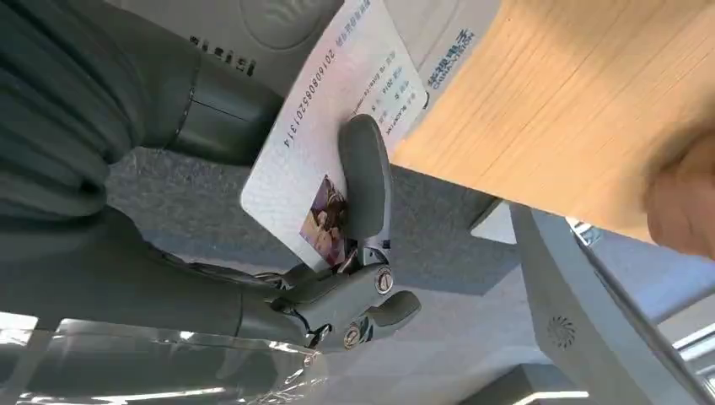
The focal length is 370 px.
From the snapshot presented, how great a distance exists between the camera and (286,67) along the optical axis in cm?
14.1

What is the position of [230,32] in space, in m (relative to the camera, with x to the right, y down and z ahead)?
(-0.045, -0.061, 0.127)

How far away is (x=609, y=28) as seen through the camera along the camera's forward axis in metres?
0.169

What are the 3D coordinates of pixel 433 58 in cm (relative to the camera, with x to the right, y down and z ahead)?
(3.1, -6.0, 15.0)

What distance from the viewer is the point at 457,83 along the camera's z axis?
17.3cm

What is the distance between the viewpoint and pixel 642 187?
0.874 feet

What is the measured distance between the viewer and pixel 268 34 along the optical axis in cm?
13.1

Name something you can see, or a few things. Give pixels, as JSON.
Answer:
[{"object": "white card", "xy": [331, 136]}]

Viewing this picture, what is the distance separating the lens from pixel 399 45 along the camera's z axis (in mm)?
138

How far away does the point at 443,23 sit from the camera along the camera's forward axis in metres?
0.141

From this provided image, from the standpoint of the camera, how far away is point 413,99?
15.4 cm
